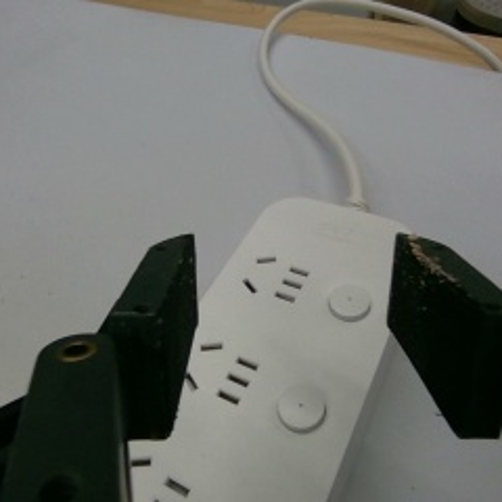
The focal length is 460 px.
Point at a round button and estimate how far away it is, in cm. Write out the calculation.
Position in the image: (302, 402)
Opposite edges: (279, 408), (325, 408)
Size in the image = 325 − 279 = 46 px
Physical size ≈ 1.4 cm
Distance from the camera = focal length × physical size ÷ size in the image = 460 × 1.4 ÷ 46 = 14.0 cm
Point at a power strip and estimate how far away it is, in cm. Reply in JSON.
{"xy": [291, 344], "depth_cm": 15.4}
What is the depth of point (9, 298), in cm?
22.1
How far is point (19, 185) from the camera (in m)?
0.284
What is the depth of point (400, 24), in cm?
39.8
